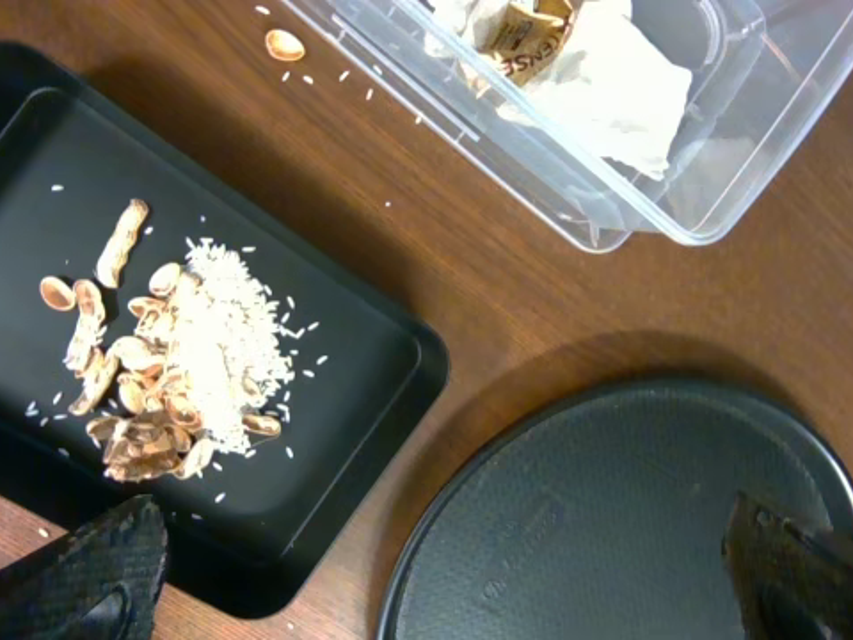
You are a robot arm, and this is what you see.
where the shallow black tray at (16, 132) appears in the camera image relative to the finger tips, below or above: above
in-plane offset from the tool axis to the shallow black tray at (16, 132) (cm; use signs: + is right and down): (-22.4, -3.0)
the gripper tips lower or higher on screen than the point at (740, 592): higher
